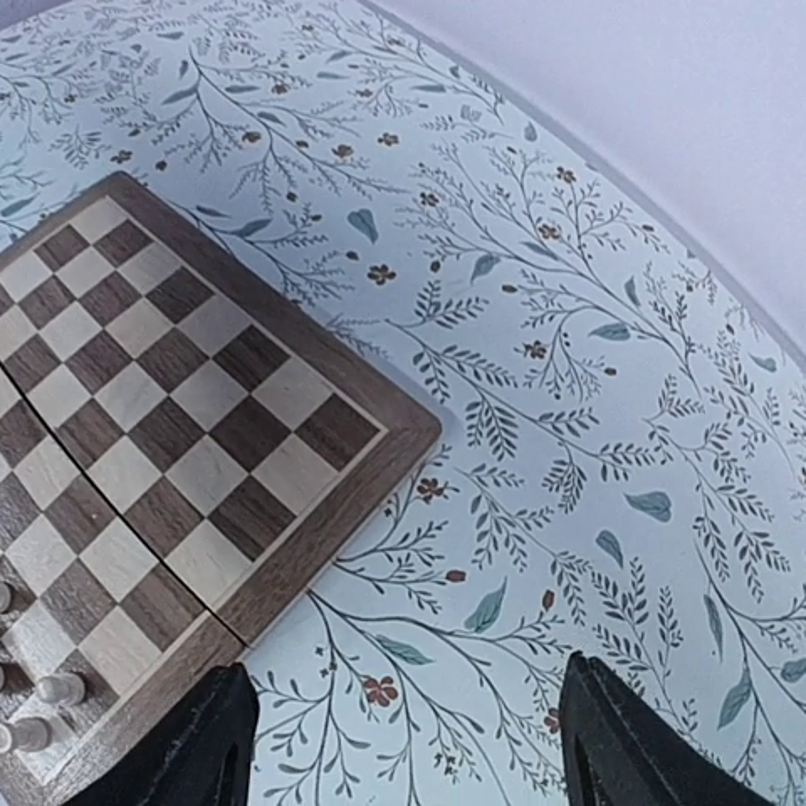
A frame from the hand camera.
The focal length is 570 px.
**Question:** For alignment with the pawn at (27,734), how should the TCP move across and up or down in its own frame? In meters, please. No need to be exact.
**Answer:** left: 0.16 / down: 0.12

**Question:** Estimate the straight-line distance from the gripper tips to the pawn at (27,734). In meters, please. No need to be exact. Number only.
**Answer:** 0.20

